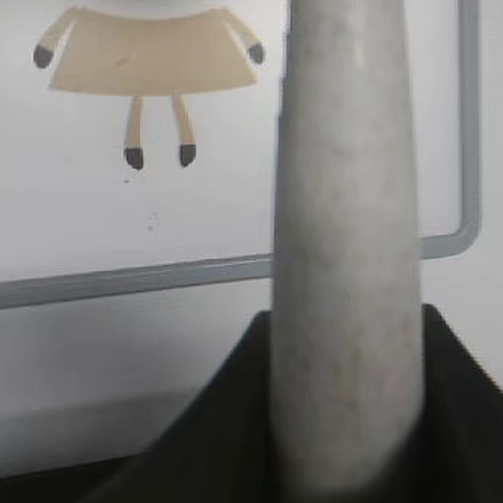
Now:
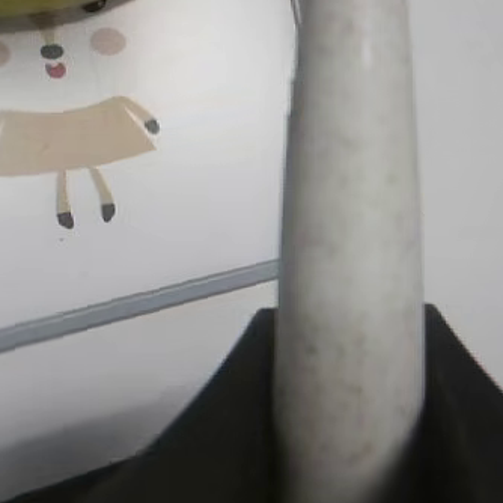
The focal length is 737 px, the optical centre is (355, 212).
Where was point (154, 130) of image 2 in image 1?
[258, 59]
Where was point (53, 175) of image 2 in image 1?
[127, 99]
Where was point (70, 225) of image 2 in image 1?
[138, 164]
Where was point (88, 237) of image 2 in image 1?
[158, 182]
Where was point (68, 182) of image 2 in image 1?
[144, 111]
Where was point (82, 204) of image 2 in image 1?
[156, 140]
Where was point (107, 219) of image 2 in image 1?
[184, 163]
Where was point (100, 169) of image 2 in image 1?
[184, 99]
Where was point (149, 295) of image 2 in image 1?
[221, 266]
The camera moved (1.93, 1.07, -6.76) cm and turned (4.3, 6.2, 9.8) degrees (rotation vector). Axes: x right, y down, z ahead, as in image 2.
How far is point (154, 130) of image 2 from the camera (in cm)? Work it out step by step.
Match in image 1: (258, 59)
Lens distortion: small
With the camera's turn undone = (258, 59) rotated by (-4.3, -6.2, -9.8) degrees = (157, 139)
Shift in y = 139 - 130 = 9 px, too small to triangulate
Depth by eye ≈ 29.9 cm
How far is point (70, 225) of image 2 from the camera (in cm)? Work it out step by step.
Match in image 1: (138, 164)
Lens distortion: small
With the camera's turn undone = (138, 164) rotated by (-4.3, -6.2, -9.8) degrees = (48, 264)
Shift in y = 264 - 225 = 39 px
Pixels from centre = 264 - 212 = 52 px
Depth = (focal length * move down - pixels from centre * move ahead) / shift = (737 * 1.07 - 52 * (-6.76)) / 39 = (788.59 - (-351.52)) / 39 = 1140.11 / 39 = 29.2 cm
